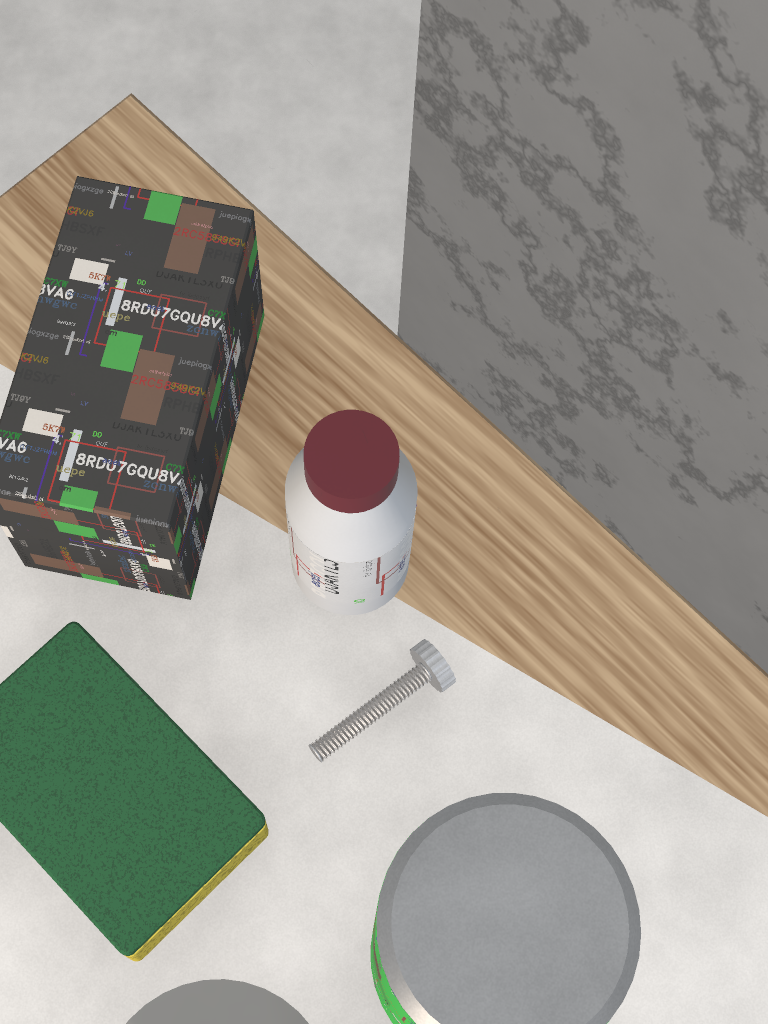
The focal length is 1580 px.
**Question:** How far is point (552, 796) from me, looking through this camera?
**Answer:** 55.9cm

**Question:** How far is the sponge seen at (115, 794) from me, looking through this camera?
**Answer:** 52.6cm

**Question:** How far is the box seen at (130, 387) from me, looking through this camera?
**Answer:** 52.1cm

